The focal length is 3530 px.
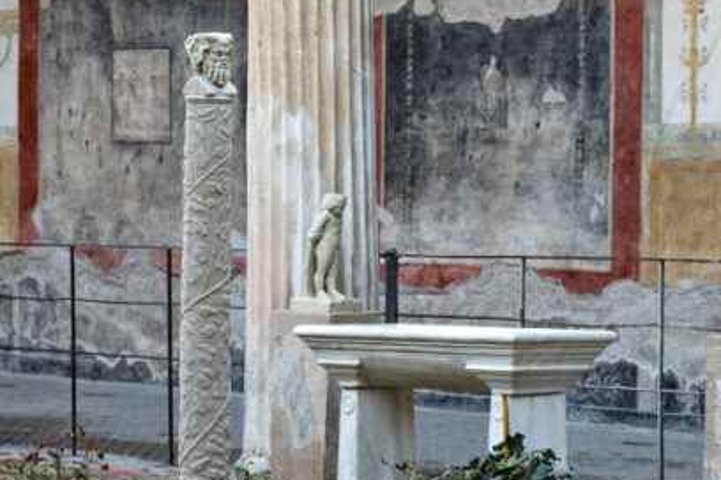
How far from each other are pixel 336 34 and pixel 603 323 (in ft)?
15.2

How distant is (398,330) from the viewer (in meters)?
13.5

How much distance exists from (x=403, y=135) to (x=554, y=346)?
893cm

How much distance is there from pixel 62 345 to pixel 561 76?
200 inches

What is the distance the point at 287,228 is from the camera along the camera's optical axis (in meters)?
16.0

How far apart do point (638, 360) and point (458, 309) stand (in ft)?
5.23

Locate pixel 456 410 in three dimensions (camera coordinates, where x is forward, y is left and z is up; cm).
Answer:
(2098, -57, -101)

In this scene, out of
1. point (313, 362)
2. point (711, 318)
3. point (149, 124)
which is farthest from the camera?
point (149, 124)

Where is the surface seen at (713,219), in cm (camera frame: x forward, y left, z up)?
(1940, -193, 11)

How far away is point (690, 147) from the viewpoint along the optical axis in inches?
771

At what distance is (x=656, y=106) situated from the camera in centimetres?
1983

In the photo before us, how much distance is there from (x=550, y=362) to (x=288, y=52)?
3625 mm

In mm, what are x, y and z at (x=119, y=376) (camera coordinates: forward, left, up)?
(23596, 1616, -918)

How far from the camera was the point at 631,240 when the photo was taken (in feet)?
65.4

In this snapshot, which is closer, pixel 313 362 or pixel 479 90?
pixel 313 362

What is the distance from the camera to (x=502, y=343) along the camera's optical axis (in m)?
12.6

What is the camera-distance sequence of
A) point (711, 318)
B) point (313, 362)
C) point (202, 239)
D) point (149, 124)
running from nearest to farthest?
point (202, 239) → point (313, 362) → point (711, 318) → point (149, 124)

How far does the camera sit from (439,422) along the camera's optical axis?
20.3 metres

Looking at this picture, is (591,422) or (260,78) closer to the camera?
(260,78)

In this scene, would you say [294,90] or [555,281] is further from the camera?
[555,281]

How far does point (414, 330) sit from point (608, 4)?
23.2 feet

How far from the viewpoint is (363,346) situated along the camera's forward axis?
44.8 feet

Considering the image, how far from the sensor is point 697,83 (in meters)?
19.6
